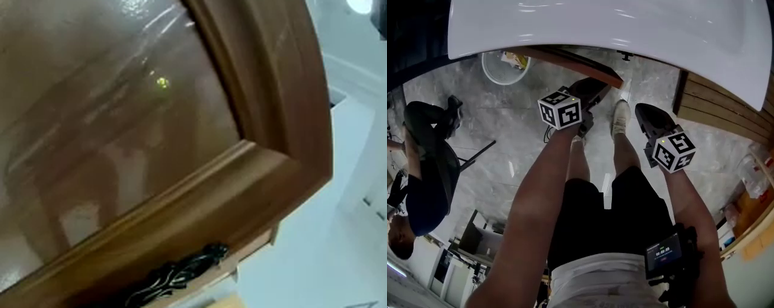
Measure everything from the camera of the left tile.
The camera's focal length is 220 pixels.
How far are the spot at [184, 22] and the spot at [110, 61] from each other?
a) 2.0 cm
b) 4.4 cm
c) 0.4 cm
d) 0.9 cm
b

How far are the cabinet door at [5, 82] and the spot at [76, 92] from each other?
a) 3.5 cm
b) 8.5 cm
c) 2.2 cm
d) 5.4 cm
a

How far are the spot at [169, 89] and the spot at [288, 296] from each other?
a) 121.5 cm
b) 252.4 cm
b

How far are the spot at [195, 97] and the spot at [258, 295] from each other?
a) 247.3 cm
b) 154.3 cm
a

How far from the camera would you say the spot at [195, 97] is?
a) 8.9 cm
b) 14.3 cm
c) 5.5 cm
b

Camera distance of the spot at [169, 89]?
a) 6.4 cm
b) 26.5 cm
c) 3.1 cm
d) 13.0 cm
d

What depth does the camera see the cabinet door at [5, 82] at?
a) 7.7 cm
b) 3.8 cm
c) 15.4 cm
a

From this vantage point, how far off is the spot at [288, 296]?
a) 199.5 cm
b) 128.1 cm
a

